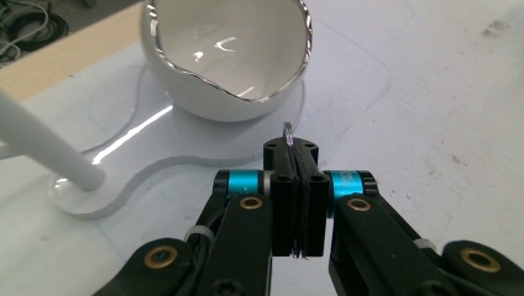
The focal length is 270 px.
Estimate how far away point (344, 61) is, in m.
0.32
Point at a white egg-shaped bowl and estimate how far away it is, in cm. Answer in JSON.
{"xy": [225, 56], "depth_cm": 27.0}
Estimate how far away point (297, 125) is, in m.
0.27
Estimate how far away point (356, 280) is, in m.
0.06
